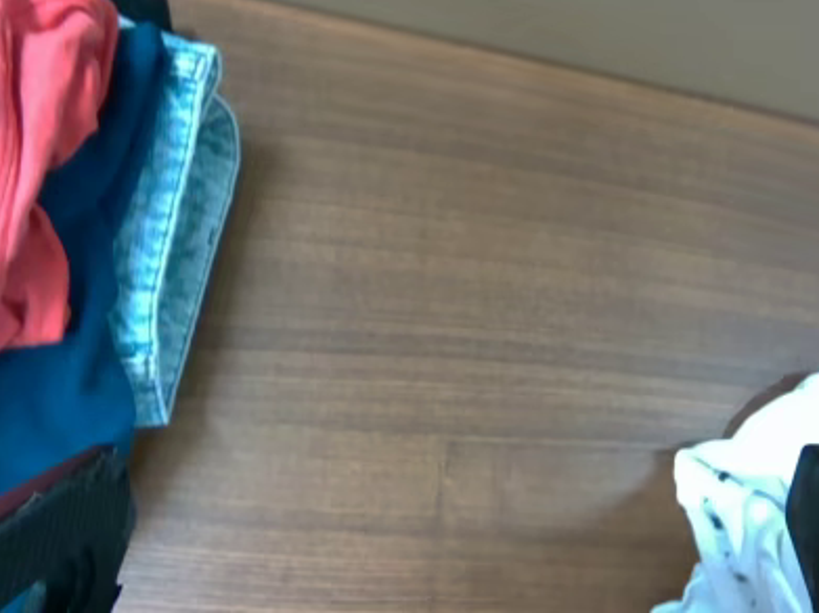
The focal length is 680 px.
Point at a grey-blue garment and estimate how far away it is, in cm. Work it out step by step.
Pixel: (164, 250)
Edges: (133, 386), (215, 48)
Span in pixels = sqrt((215 - 133)^2 + (386 - 48)^2) = 348 px
True span ≈ 16.6 cm
Depth = focal length * true span / span in pixels = 680 * 16.6 / 348 = 32.4 cm
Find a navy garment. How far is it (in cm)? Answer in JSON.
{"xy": [42, 404], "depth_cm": 26.8}
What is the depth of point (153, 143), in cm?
32.0
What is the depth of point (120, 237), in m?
0.304
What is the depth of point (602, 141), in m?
0.498
